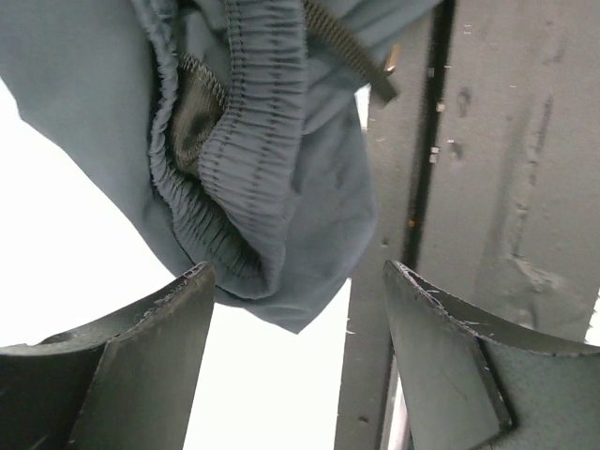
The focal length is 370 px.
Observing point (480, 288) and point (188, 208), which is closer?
point (188, 208)

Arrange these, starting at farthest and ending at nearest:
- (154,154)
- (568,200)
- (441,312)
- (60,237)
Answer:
(60,237) > (568,200) > (154,154) > (441,312)

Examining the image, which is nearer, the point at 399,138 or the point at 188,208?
the point at 188,208

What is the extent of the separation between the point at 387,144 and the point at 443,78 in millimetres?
48

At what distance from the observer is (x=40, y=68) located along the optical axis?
0.162 m

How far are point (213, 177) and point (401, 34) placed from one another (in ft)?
0.454

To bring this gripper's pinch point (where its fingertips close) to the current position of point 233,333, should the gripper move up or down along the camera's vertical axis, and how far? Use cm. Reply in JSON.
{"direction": "down", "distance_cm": 5.6}

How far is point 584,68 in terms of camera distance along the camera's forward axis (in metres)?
0.201

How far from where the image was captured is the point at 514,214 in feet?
0.730

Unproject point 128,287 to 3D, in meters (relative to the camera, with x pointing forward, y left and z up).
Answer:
(0.251, 0.120, -0.041)

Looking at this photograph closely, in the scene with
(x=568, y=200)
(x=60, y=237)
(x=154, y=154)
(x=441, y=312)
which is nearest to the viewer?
(x=441, y=312)

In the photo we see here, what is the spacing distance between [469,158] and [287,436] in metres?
0.234

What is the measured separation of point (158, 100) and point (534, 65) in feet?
0.671

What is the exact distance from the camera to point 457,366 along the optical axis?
80 mm

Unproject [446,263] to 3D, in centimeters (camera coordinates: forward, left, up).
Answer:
(23.3, -9.2, -2.3)

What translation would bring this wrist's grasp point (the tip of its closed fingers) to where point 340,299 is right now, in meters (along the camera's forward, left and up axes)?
(0.097, -0.027, -0.030)

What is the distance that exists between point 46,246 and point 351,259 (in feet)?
0.675

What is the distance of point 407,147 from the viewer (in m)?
0.228

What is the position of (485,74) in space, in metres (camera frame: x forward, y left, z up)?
(0.206, -0.103, 0.087)

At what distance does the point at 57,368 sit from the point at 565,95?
257 mm

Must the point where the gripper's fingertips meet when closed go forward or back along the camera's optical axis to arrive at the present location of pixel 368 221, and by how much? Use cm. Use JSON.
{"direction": "forward", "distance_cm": 7.6}

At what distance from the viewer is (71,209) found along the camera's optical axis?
0.240 metres

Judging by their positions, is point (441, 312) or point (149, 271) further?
point (149, 271)

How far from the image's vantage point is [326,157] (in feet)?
0.708

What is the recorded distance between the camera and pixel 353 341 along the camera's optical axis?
0.840ft

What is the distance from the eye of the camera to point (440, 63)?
21.1 cm

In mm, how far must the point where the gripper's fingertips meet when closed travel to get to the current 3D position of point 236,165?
61
